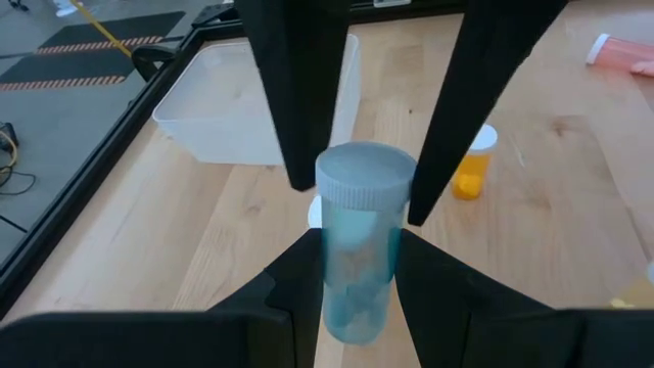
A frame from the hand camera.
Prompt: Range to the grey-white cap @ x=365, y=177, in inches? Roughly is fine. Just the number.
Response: 3

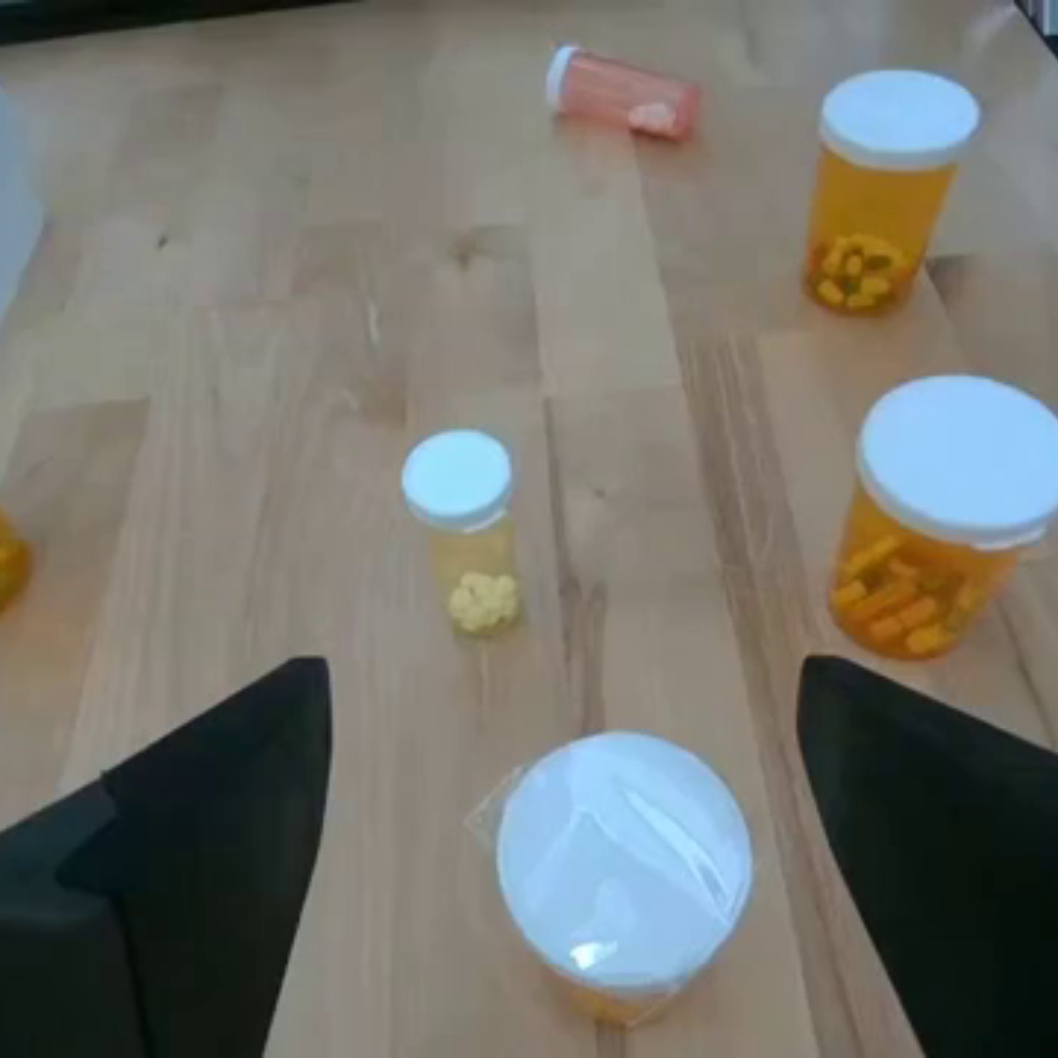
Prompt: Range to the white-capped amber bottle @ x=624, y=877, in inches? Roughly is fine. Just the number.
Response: 6

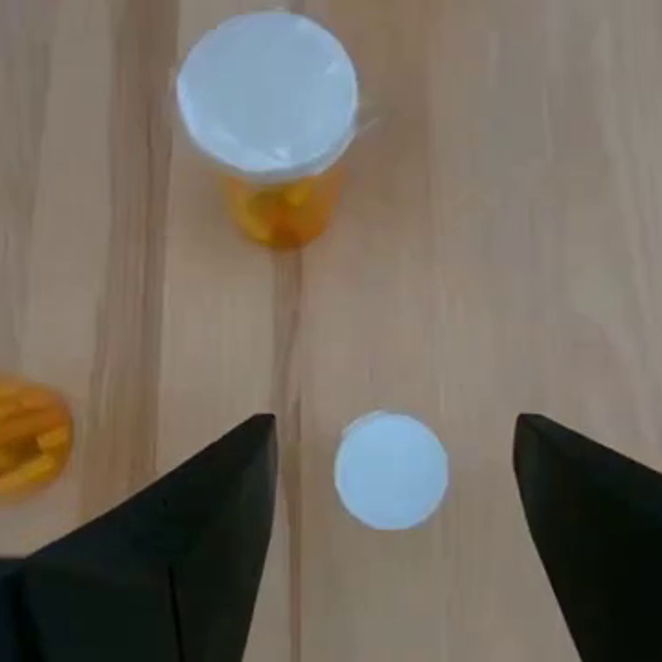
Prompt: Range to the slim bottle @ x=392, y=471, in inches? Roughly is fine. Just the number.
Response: 5

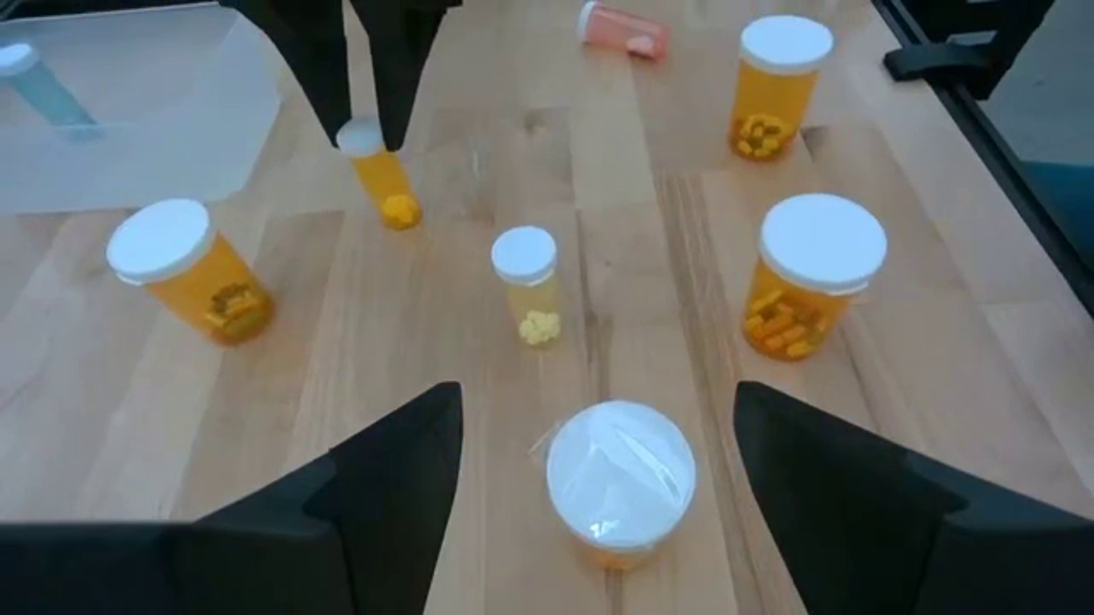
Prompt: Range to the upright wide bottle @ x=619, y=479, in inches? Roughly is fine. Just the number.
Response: 6

